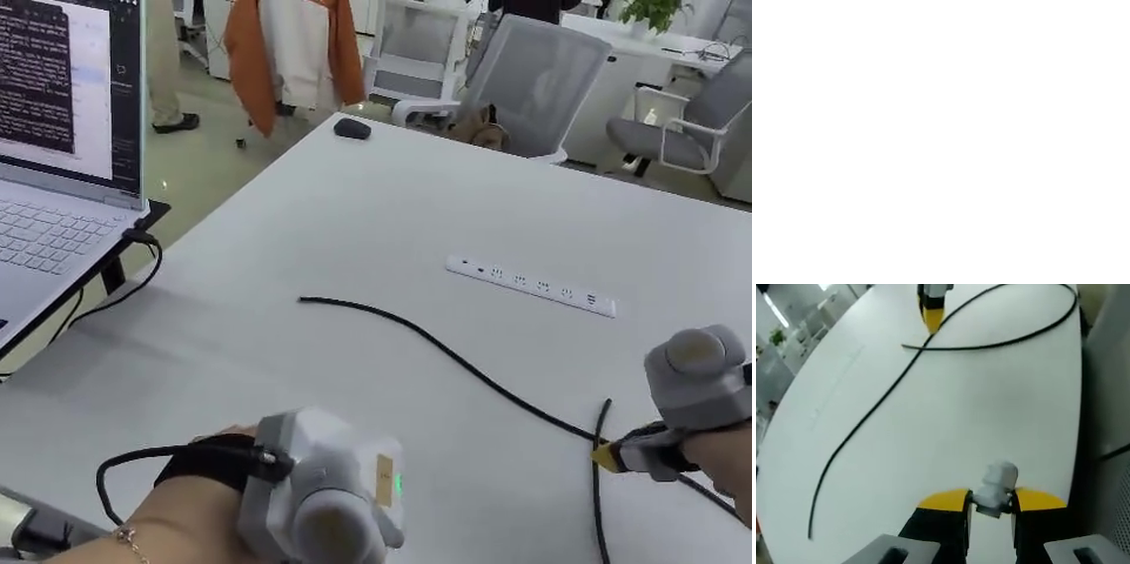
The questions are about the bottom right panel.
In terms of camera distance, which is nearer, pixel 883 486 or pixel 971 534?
pixel 971 534

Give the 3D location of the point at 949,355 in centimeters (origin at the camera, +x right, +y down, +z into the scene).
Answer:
(0.8, -12.0, 35.5)

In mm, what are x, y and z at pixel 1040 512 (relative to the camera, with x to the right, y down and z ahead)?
(40, 40, 80)

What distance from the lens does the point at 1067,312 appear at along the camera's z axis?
279 millimetres

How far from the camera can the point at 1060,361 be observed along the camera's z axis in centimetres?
24.5

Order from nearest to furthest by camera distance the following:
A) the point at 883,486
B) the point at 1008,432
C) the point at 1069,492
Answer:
1. the point at 1069,492
2. the point at 1008,432
3. the point at 883,486

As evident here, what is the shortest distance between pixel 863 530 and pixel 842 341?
2.228 feet

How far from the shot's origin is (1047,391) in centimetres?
23.5

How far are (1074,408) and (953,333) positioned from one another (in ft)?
0.898

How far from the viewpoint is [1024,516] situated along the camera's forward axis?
79mm

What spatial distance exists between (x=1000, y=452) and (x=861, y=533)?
23.5 cm

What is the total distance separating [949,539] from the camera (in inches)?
2.81

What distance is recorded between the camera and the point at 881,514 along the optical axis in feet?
0.877

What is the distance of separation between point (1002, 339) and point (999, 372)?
0.072m

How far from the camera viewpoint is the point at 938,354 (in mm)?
371

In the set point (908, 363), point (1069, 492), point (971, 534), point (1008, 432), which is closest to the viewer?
point (1069, 492)

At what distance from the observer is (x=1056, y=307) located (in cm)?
29.5

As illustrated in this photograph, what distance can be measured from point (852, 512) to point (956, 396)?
9.72 inches

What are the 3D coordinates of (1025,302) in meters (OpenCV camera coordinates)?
(0.154, -0.238, 0.339)

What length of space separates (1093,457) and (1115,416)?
5.3 centimetres

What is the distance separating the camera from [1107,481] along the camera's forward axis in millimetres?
155

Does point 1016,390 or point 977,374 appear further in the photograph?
point 977,374
